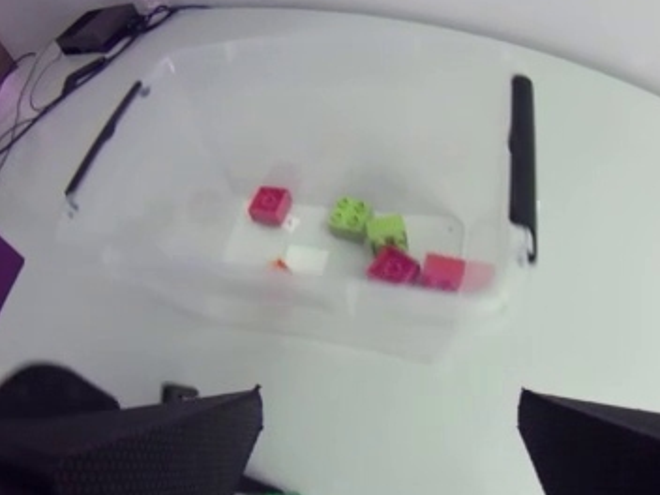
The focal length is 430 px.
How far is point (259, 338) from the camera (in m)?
0.358
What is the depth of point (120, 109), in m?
0.243
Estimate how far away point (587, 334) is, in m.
0.335
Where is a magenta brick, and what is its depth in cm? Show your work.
Location: (394, 267)
Edge pixels: (374, 261), (419, 271)
Apparent size = sqrt((419 - 374)**2 + (271 - 261)**2) = 46 px
Real size ~ 3.9 cm
Distance = focal length * real size / apparent size = 430 * 3.9 / 46 = 36.5 cm
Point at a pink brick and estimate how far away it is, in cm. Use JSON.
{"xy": [272, 197], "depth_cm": 39.1}
